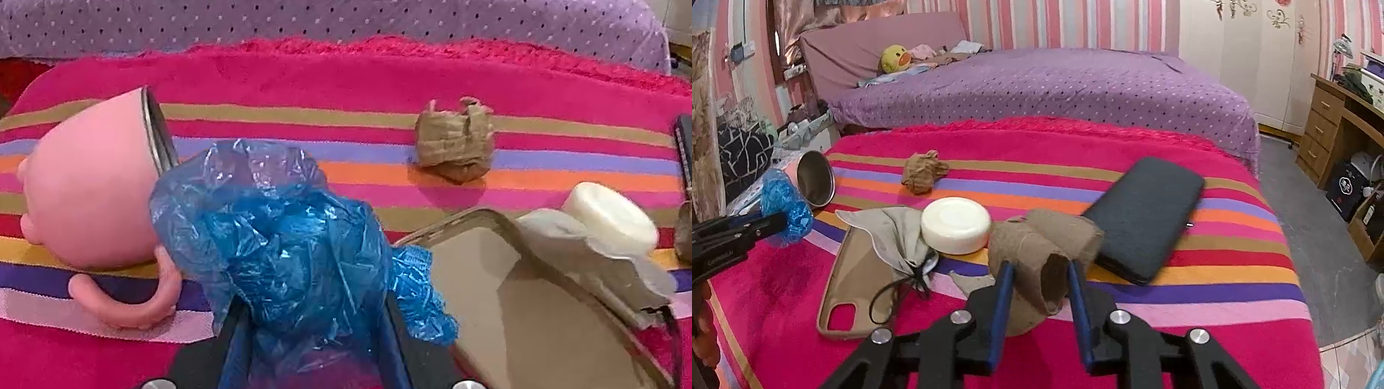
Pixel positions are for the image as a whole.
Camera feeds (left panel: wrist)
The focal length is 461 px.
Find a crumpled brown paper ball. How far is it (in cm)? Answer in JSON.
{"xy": [454, 141], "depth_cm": 24.2}
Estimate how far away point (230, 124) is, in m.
0.287
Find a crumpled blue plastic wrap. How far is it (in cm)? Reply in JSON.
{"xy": [283, 242], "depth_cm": 11.3}
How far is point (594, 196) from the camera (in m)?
0.210
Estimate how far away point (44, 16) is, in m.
0.849
